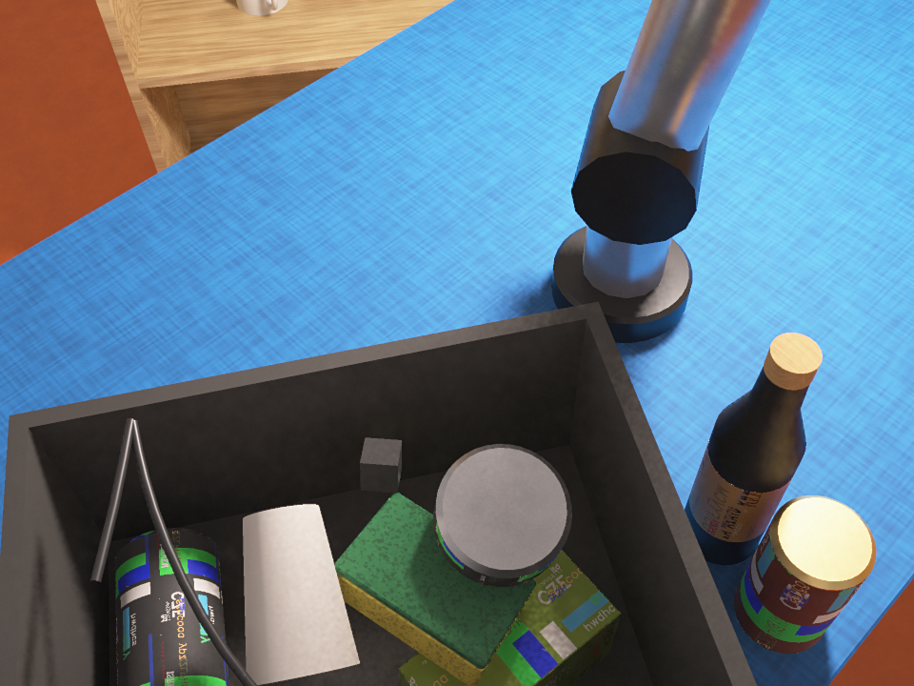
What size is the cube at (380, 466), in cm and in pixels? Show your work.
Physical size ≈ 3.4 cm
Opposite edges: (379, 490), (382, 439)
Size in pixels = √((382 − 379)² + (490 − 439)²) = 51 px
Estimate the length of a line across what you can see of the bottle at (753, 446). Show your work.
Physical size ≈ 5.7 cm
Opposite edges: (714, 427), (796, 468)
Size in pixels = √((796 − 714)² + (468 − 427)²) = 92 px
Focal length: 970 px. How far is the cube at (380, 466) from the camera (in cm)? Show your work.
Distance = focal length × physical size / size in pixels = 970 × 3.4 / 51 = 64.7 cm
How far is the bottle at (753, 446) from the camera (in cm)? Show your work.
Distance = focal length × physical size / size in pixels = 970 × 5.7 / 92 = 60.1 cm
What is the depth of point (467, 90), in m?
1.08
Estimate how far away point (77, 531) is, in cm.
68.2
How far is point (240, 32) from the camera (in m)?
1.52
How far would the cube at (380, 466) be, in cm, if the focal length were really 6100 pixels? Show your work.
Distance = focal length × physical size / size in pixels = 6100 × 3.4 / 51 = 406.7 cm
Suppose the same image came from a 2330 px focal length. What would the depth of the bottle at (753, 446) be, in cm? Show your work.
Distance = focal length × physical size / size in pixels = 2330 × 5.7 / 92 = 144.4 cm
